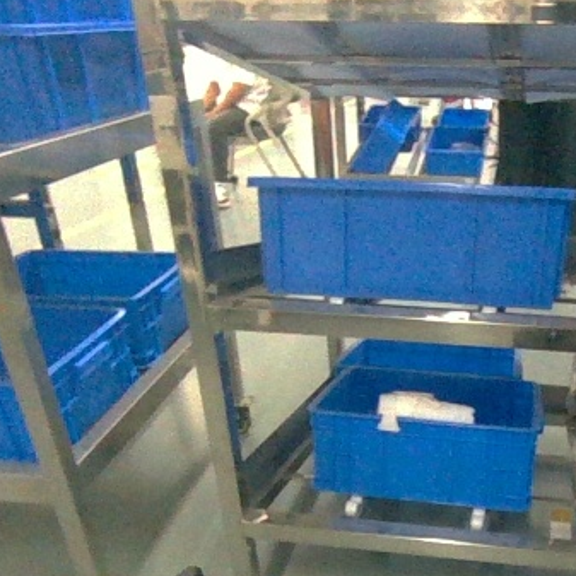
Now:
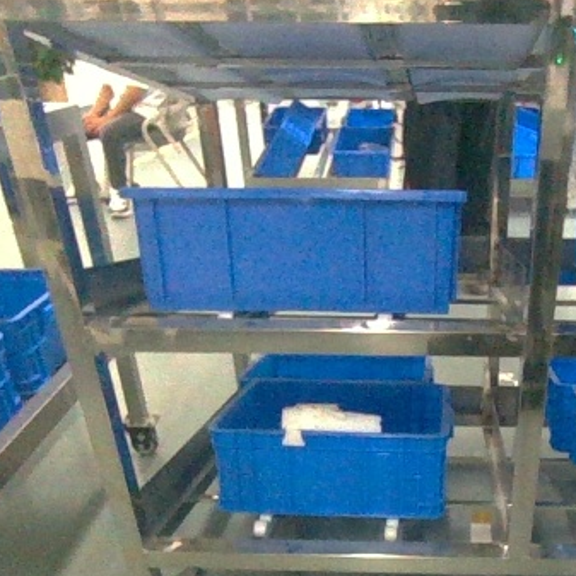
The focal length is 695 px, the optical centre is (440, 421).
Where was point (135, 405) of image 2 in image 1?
[236, 385]
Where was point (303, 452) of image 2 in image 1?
[397, 437]
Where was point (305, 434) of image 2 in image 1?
[400, 421]
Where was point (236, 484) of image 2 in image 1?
[332, 464]
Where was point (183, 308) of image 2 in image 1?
[298, 293]
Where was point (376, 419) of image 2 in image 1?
[470, 410]
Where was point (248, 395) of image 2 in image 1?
[345, 380]
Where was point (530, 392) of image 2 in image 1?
out of view
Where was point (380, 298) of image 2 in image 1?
[485, 291]
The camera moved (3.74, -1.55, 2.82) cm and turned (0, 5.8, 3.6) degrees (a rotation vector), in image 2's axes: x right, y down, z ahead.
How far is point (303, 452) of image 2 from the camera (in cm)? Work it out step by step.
Match in image 1: (397, 437)
Lens distortion: small
Corrected for the turn = (397, 437) rotated by (0, -5.8, -3.6) degrees = (327, 442)
Parallax in x = 327 - 303 = 24 px
Pixels from centre = 327 - 440 = -113 px
Depth = (focal length * move right - pixels from centre * move ahead) / parallax = (695 * 3.74 - (-113) * 2.82) / 24 = (2599.3 - (-318.66)) / 24 = 2917.96 / 24 = 121.6 cm
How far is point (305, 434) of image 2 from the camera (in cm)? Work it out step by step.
Match in image 1: (400, 421)
Lens distortion: small
Corrected for the turn = (400, 421) rotated by (0, -5.8, -3.6) degrees = (329, 426)
Parallax in x = 329 - 305 = 24 px
Pixels from centre = 329 - 440 = -111 px
Depth = (focal length * move right - pixels from centre * move ahead) / parallax = (695 * 3.74 - (-111) * 2.82) / 24 = (2599.3 - (-313.02)) / 24 = 2912.32 / 24 = 121.3 cm
